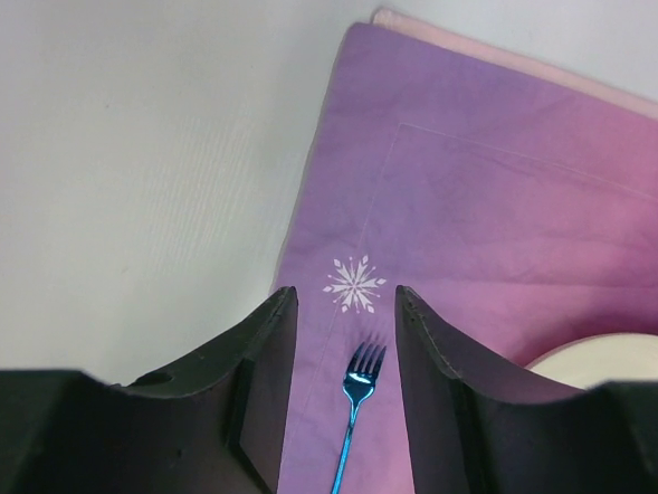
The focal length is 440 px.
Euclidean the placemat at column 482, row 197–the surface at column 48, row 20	0.29 meters.
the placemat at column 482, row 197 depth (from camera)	0.29 meters.
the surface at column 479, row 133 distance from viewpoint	0.28 meters.
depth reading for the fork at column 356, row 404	0.32 meters.
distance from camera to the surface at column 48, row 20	0.27 meters.
